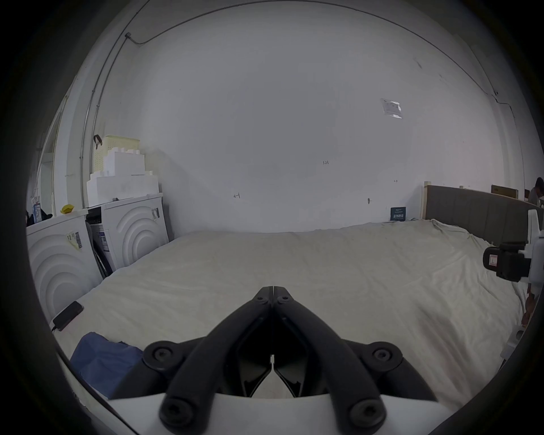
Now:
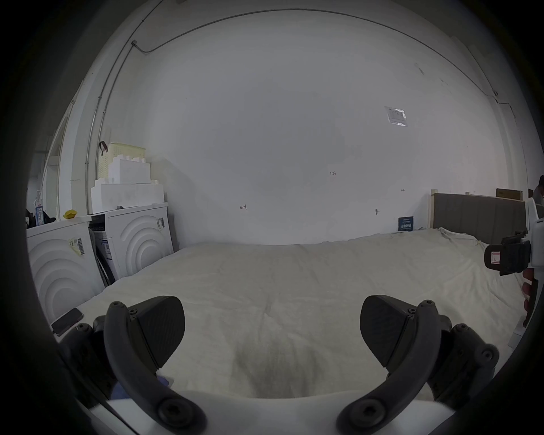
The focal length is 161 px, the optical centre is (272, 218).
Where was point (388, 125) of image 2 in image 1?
[382, 116]
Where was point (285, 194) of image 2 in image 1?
[278, 183]
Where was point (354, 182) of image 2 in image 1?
[347, 172]
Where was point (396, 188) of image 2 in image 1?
[389, 179]
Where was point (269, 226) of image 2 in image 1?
[262, 215]
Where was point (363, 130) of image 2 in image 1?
[356, 121]
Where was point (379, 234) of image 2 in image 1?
[371, 223]
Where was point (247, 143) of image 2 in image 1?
[240, 132]
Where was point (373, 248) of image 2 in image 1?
[364, 236]
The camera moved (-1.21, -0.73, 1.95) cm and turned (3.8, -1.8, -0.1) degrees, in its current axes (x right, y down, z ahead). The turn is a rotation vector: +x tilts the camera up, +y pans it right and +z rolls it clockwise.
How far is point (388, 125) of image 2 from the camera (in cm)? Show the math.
In image 1: (382, 116)
Lens distortion: too large to triangulate
Depth by eye ≈ 92.8 cm
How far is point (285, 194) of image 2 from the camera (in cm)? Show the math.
In image 1: (278, 183)
Lens distortion: small
Corrected for the turn = (278, 183) rotated by (-3.8, 1.8, 0.1) degrees = (283, 194)
Parallax in x = 283 − 285 = -2 px, too small to triangulate
Depth by eye ≈ 109.3 cm
